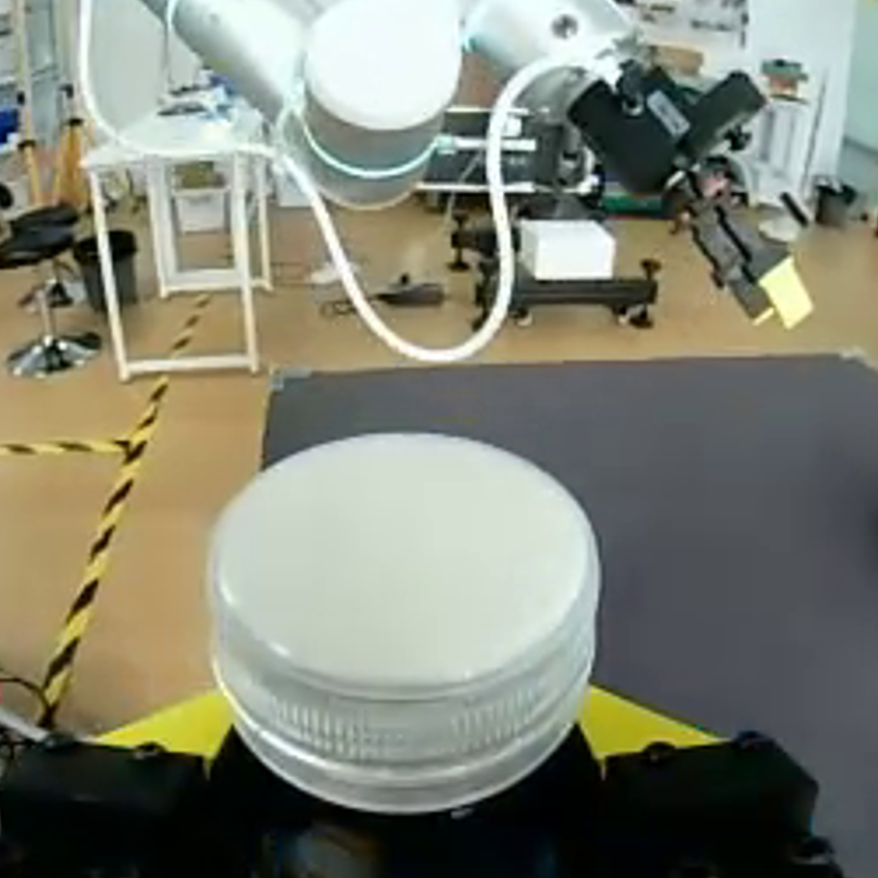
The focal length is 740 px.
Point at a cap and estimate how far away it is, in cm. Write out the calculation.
Position in the image: (404, 596)
Opposite edges: (215, 624), (596, 624)
Size in pixels = 596 - 215 = 381 px
Real size ≈ 4.0 cm
Distance from the camera = focal length × real size / size in pixels = 740 × 4.0 / 381 = 7.8 cm
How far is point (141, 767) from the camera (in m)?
0.080
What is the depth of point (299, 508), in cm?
8.4
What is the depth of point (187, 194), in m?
3.203
